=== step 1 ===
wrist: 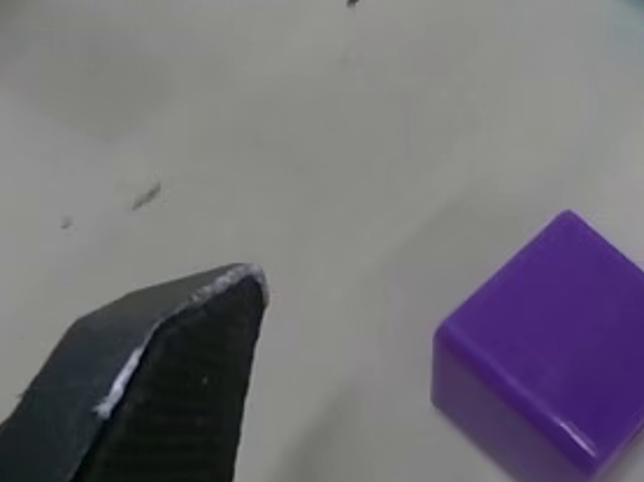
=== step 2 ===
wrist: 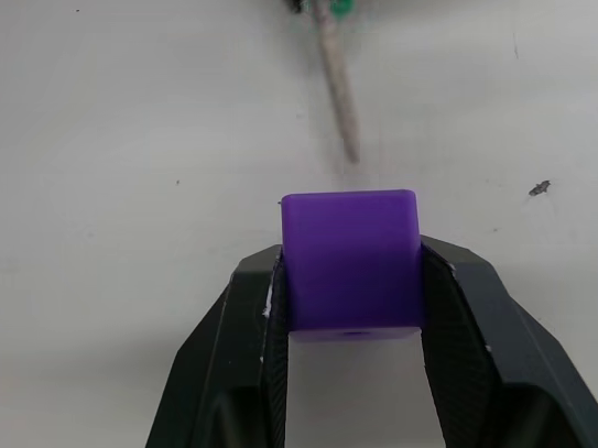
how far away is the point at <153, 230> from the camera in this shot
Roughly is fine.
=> 11 cm
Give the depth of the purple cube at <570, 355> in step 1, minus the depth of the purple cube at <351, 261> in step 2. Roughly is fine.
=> 3 cm
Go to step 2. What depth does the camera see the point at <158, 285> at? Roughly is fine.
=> 11 cm
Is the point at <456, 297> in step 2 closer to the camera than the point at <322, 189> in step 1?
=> yes
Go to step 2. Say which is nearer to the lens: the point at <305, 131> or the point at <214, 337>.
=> the point at <214, 337>
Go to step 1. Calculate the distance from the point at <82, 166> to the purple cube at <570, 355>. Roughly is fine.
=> 9 cm
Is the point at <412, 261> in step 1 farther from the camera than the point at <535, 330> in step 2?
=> yes
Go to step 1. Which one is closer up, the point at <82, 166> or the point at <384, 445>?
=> the point at <384, 445>
